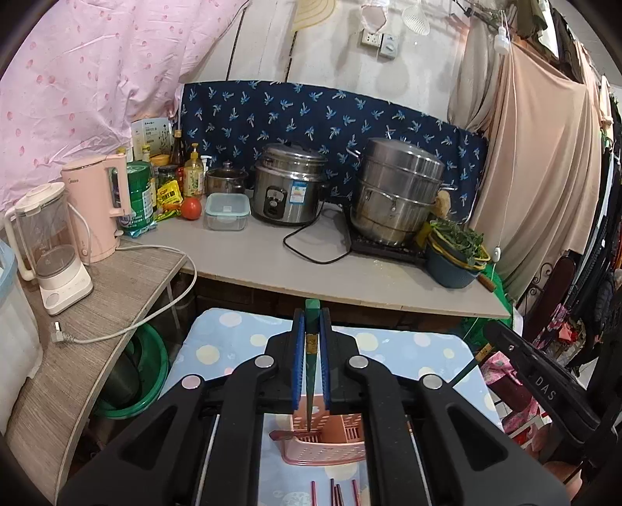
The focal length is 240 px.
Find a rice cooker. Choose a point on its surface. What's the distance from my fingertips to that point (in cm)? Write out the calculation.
Where the fingertips would meet: pixel (311, 315), depth ≈ 13.1 cm
Rice cooker: pixel (290, 180), depth ≈ 73.0 cm
Forward = object depth − fingertip depth = 73.0 − 13.1 = 59.9 cm
Right of the fingertips ≈ -6.6 cm
Down from the fingertips ≈ -26.4 cm
Straight-line distance = √(forward² + right² + down²) = √(59.9² + (-6.6)² + (-26.4)²) = 65.8 cm
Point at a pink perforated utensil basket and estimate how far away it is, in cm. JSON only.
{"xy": [335, 440], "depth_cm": 24.3}
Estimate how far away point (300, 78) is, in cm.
87.4
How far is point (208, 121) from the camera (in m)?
0.893
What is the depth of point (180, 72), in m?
0.670
